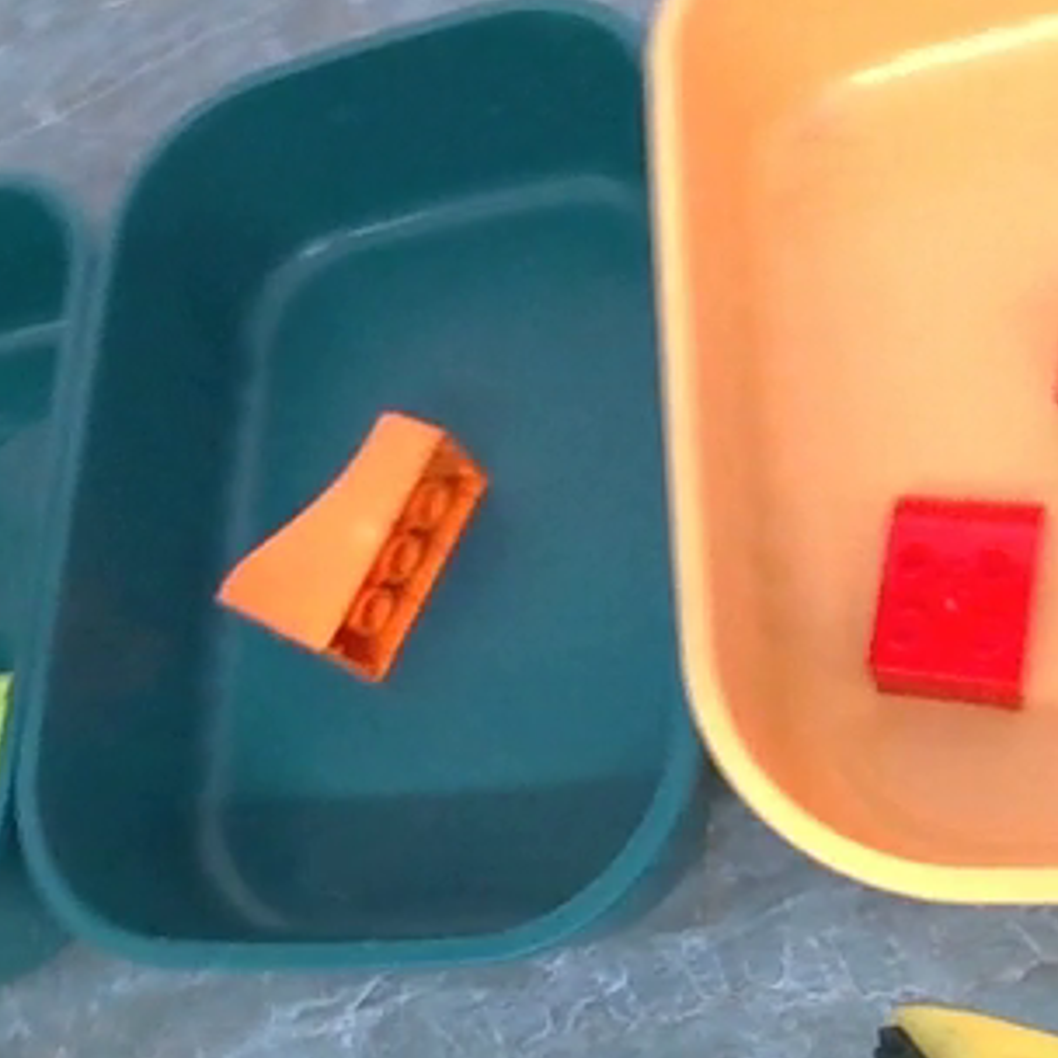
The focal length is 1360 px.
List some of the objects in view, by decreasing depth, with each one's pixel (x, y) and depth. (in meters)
- teal plastic bin: [447, 220]; 0.412 m
- red toy brick: [955, 607]; 0.290 m

